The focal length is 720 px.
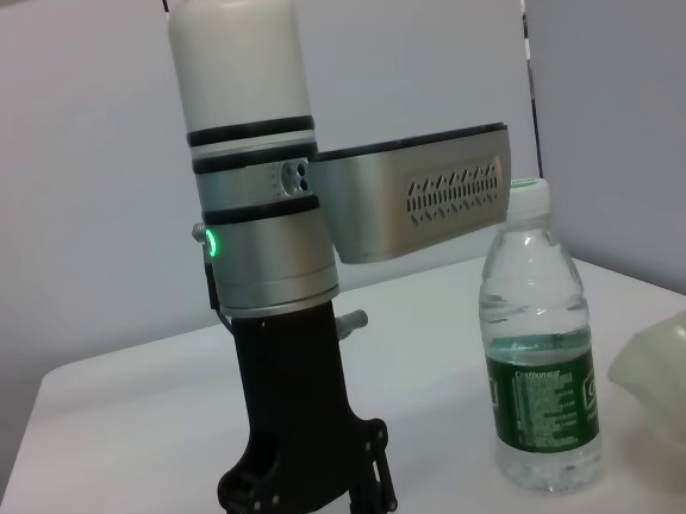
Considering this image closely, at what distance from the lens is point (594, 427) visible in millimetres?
408

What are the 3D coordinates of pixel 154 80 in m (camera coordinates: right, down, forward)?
(-0.200, -0.187, 0.767)

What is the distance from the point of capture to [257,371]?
31.2cm

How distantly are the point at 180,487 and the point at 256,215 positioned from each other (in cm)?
27.3

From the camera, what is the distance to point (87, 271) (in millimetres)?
796

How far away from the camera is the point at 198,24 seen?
28.8 cm

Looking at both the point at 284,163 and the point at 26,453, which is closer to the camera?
the point at 284,163

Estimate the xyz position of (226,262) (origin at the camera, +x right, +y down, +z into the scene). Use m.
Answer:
(-0.049, 0.002, 0.306)

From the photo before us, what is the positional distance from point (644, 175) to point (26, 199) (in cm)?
63.0

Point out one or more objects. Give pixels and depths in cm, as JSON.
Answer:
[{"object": "bottle", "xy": [541, 343], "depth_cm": 38.9}]

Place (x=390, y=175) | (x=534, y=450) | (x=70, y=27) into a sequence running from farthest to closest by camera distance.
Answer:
(x=70, y=27), (x=534, y=450), (x=390, y=175)

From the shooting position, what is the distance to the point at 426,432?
1.664 ft

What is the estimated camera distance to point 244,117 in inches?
11.44

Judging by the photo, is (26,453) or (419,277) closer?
(26,453)

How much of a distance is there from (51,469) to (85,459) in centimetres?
2.4

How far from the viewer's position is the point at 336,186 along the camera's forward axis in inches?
11.35

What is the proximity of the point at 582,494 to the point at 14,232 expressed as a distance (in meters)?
0.621

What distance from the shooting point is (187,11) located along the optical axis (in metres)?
0.289
